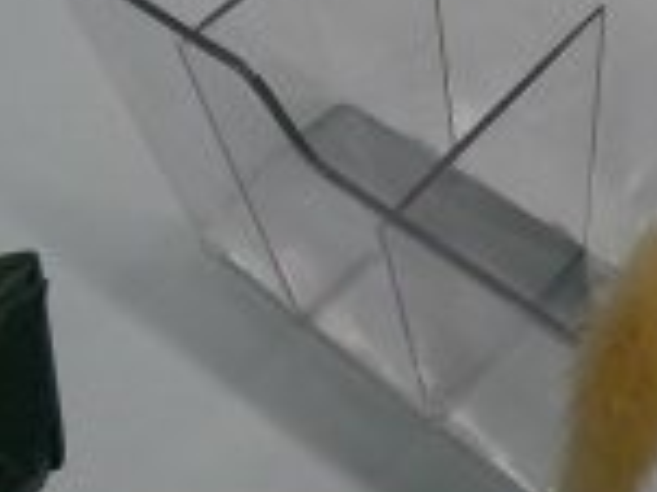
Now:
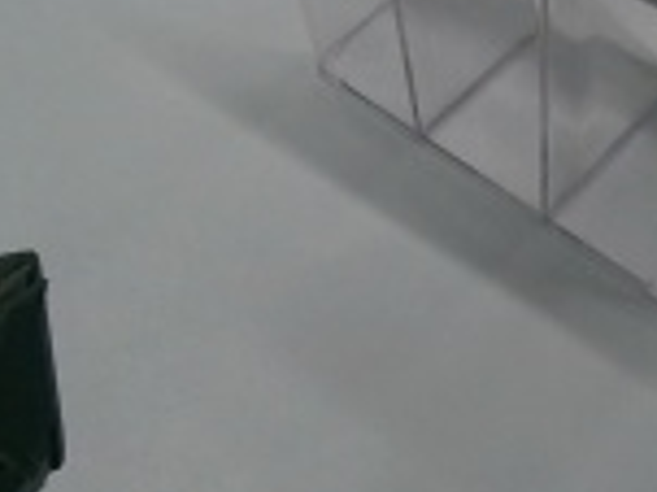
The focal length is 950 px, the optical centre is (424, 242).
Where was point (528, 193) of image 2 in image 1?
[411, 394]
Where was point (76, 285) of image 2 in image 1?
out of view
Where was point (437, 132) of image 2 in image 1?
[317, 318]
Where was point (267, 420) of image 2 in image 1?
out of view
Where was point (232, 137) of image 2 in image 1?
[103, 317]
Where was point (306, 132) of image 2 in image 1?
[182, 311]
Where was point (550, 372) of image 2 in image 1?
out of view
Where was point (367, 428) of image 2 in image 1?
out of view
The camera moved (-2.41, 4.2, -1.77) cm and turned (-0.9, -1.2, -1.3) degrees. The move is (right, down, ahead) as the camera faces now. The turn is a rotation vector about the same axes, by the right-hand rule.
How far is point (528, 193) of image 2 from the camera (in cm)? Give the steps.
Same point in image 1: (411, 394)
Lens distortion: small
Corrected for the turn = (411, 394) rotated by (0.9, 1.2, 1.3) degrees = (428, 379)
Disparity in y = 379 - 193 = 186 px
Pixels from centre = 379 - 242 = 137 px
Depth = (focal length · move down - pixels from centre · move ahead) / disparity = (950 · 4.2 - 137 · (-1.77)) / 186 = (3990 - (-242.49)) / 186 = 4232.49 / 186 = 22.8 cm
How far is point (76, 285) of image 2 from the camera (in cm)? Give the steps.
Same point in image 1: out of view, so can't triangulate
Estimated depth ≈ 23.7 cm
